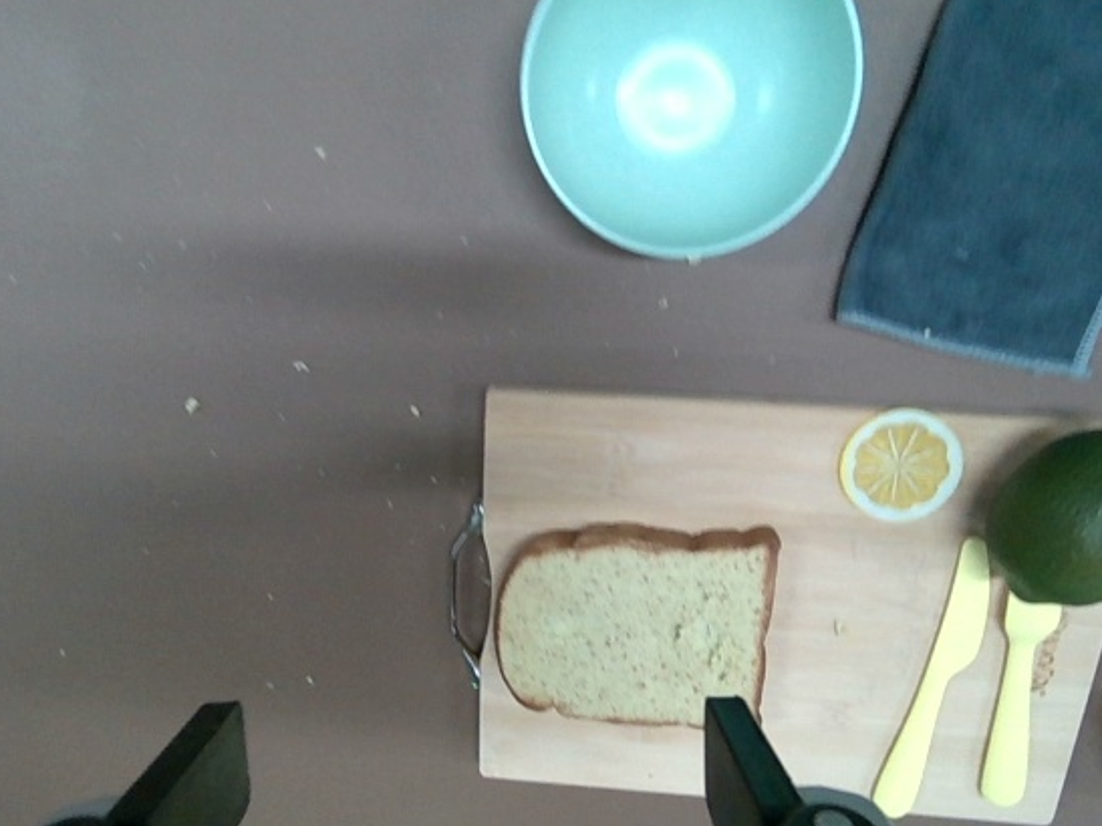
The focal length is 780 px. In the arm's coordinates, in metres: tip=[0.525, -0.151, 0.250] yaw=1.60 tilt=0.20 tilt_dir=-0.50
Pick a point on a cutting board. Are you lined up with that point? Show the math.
Cutting board: pixel (571, 458)
Where the gripper would land: (548, 410)
Gap right in the picture ≈ 0.011 m
Gap up in the picture ≈ -0.025 m
Picture right, in the arm's axes = (cos(yaw), sin(yaw)) = (cos(1.60), sin(1.60)) = (-0.029, 1.000)
Picture up, in the arm's axes = (-sin(yaw), cos(yaw)) = (-1.000, -0.029)
Move = gap right × picture right + gap up × picture up = 0.011 × (-0.029, 1.000) + (-0.025) × (-1.000, -0.029) = (0.025, 0.012) m
New position = tip + move = (0.525, -0.151) + (0.025, 0.012) = (0.550, -0.139) m
Distance to move = √(0.025² + 0.012²) = 0.028 m
Lined up (within 0.02 m)? 0.028 ≥ 0.02, so no
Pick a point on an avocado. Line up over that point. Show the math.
Avocado: pixel (1076, 522)
Where the gripper would land: (548, 410)
Gap right in the picture ≈ 0.227 m
Gap up in the picture ≈ -0.031 m
Picture right, in the arm's axes = (cos(yaw), sin(yaw)) = (cos(1.60), sin(1.60)) = (-0.029, 1.000)
Picture up, in the arm's axes = (-sin(yaw), cos(yaw)) = (-1.000, -0.029)
Move = gap right × picture right + gap up × picture up = 0.227 × (-0.029, 1.000) + (-0.031) × (-1.000, -0.029) = (0.024, 0.228) m
New position = tip + move = (0.525, -0.151) + (0.024, 0.228) = (0.549, 0.077) m
Distance to move = √(0.024² + 0.228²) = 0.229 m
Lined up before the move (within 0.02 m)? 0.229 ≥ 0.02, so no
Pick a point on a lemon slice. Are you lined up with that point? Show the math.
Lemon slice: pixel (901, 462)
Where the gripper would land: (548, 410)
Gap right in the picture ≈ 0.174 m
Gap up in the picture ≈ -0.023 m
Picture right, in the arm's axes = (cos(yaw), sin(yaw)) = (cos(1.60), sin(1.60)) = (-0.029, 1.000)
Picture up, in the arm's axes = (-sin(yaw), cos(yaw)) = (-1.000, -0.029)
Move = gap right × picture right + gap up × picture up = 0.174 × (-0.029, 1.000) + (-0.023) × (-1.000, -0.029) = (0.018, 0.175) m
New position = tip + move = (0.525, -0.151) + (0.018, 0.175) = (0.543, 0.024) m
Distance to move = √(0.018² + 0.175²) = 0.176 m
Lined up (within 0.02 m)? 0.176 ≥ 0.02, so no
